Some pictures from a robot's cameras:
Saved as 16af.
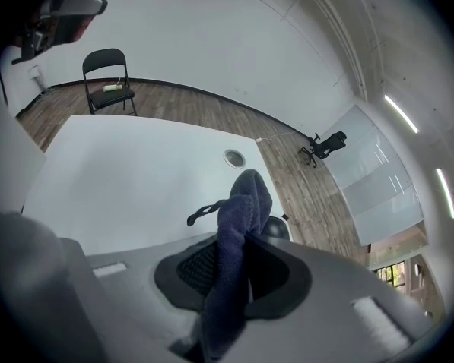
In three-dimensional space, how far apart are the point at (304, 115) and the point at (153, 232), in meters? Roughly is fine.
4.0 m
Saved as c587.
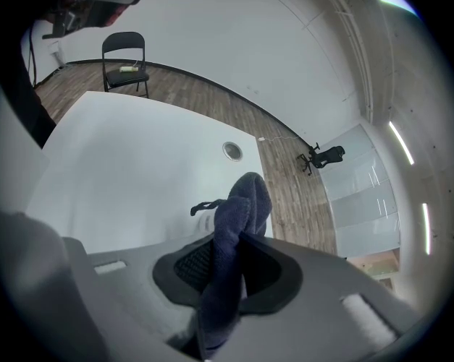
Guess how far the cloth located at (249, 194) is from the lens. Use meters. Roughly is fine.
0.1 m
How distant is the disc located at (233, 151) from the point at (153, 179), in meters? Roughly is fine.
0.2 m
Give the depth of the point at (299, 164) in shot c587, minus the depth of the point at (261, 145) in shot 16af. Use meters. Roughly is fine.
0.5 m
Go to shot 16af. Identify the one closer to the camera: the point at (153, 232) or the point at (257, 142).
the point at (153, 232)
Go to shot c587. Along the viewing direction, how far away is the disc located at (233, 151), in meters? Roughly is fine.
0.3 m
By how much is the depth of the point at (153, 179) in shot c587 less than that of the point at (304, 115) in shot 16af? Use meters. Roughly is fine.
2.5 m
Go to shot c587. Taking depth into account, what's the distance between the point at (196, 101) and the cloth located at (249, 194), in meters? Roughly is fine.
1.9 m
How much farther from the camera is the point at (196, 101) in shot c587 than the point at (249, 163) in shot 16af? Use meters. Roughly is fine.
1.1 m
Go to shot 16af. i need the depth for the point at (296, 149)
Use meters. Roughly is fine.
2.5 m
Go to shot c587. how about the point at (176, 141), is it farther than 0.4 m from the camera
no
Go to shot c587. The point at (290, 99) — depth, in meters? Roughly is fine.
2.0 m
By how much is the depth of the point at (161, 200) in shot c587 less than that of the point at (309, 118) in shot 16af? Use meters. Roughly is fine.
2.5 m
